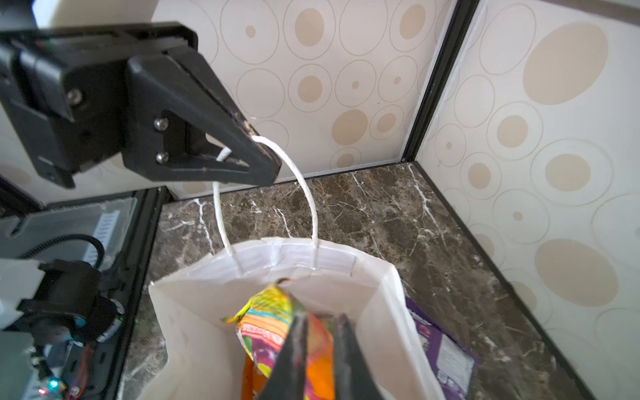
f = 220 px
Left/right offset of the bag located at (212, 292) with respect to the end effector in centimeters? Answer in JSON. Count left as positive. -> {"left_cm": 10.5}
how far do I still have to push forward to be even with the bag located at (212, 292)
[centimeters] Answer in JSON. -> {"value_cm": 9.8}
